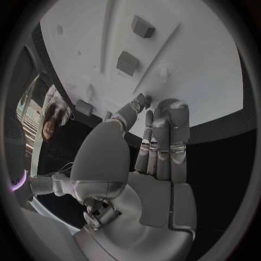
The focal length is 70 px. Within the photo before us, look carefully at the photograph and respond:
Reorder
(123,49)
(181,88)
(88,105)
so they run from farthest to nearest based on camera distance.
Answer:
(88,105) > (181,88) > (123,49)

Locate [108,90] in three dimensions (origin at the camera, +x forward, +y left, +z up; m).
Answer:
(0.149, 0.052, 0.071)

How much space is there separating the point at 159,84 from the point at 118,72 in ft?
0.210

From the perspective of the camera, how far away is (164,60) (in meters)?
0.071

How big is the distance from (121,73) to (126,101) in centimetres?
6.6

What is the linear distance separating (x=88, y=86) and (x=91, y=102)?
0.078 meters

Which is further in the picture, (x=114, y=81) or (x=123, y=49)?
(x=114, y=81)

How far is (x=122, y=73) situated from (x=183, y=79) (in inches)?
3.50

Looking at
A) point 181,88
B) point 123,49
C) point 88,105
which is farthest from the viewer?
point 88,105

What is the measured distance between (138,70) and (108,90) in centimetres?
8.6

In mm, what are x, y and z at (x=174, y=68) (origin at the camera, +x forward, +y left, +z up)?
(74, -56, 65)

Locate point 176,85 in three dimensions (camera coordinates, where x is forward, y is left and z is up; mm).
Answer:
(93, -68, 55)

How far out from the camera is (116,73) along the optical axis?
10.1cm

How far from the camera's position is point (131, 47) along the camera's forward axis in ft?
0.209

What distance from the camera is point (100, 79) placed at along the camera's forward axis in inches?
4.98

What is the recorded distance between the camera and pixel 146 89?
12.1cm

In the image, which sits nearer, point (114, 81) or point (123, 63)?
point (123, 63)

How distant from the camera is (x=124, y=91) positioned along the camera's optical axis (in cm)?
13.3

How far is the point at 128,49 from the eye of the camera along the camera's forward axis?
0.067 metres

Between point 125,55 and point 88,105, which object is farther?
point 88,105

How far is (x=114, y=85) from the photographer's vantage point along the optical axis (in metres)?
0.130

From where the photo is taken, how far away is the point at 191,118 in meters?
0.138
